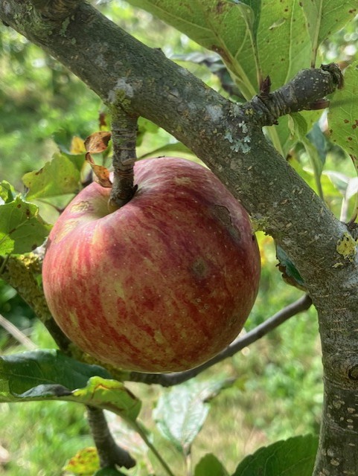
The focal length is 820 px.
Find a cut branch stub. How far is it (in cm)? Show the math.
Pixel: (297, 94)
Edge pixels: (246, 109), (341, 74)
Span in the image = √((341 - 246)² + (109 - 74)²) = 101 px
Actual span ≈ 3.1 cm
Distance from the camera = focal length × actual span / span in the image = 820 × 3.1 / 101 = 25.2 cm
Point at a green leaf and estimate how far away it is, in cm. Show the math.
Pixel: (184, 411)
Edge pixels: (167, 439), (208, 381)
Span in the image = √((208 - 167)² + (439 - 381)²) = 71 px
Actual span ≈ 3.6 cm
Distance from the camera = focal length × actual span / span in the image = 820 × 3.6 / 71 = 41.6 cm
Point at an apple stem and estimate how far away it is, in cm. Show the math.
Pixel: (123, 157)
Edge pixels: (121, 206), (124, 111)
Span in the image = √((124 - 121)² + (206 - 111)²) = 95 px
Actual span ≈ 3.1 cm
Distance from the camera = focal length × actual span / span in the image = 820 × 3.1 / 95 = 26.8 cm
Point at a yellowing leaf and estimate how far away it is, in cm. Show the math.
Pixel: (83, 462)
Edge pixels: (63, 470), (97, 455)
Span in the image = √((97 - 63)² + (470 - 455)²) = 37 px
Actual span ≈ 1.8 cm
Distance from the camera = focal length × actual span / span in the image = 820 × 1.8 / 37 = 39.9 cm
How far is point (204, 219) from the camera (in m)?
0.27
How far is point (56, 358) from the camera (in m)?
0.32
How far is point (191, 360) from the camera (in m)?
0.28
